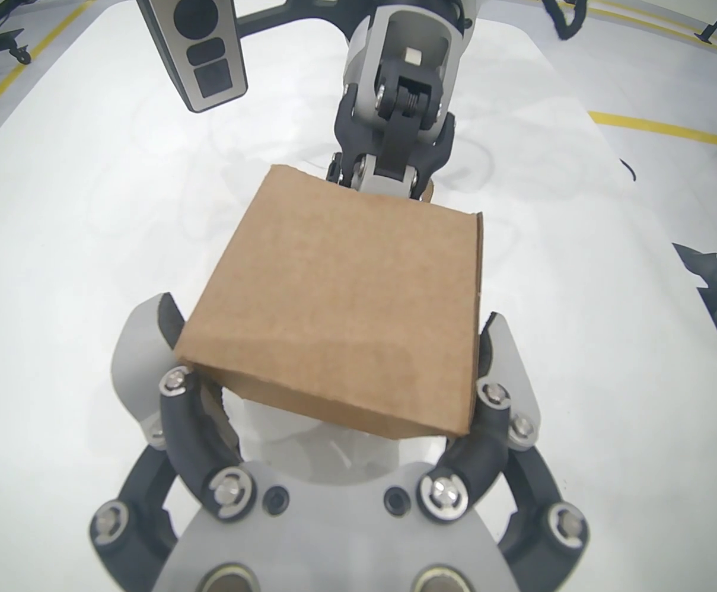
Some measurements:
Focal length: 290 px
Query: depth of the surface at [239, 132] relative to the surface at [213, 5], how much more
No need to be exact. Reply in plain English.
Result: Something like 129 mm.
Query: For this image, determine the depth of the surface at [499, 422]. No need to be exact. Reply in plain English.
Result: About 74 mm.
Query: Along the viewing direction, how far away is the surface at [308, 559]? No need to be exact. Reply in plain English.
Result: Close to 46 mm.
Query: Depth of the surface at [491, 106] from the viewer? No need to be exact. Reply in plain English.
Result: Approximately 291 mm.
Query: Can you measure the surface at [213, 5] to the surface at [634, 73]? No need to be exact. Reply in plain English.
Result: roughly 2680 mm
Query: Let me know the depth of the surface at [634, 73]. No need to be exact. Reply in plain English.
Result: Approximately 1662 mm.
Query: Measure how far the surface at [491, 106] and the surface at [499, 422] are from each other. No need to be exact. Reply in plain English.
Result: Somewhere around 329 mm.
Query: What's the distance from my viewpoint to the surface at [294, 95]? No need to be exact. Reply in plain English.
Result: 259 mm from the camera.
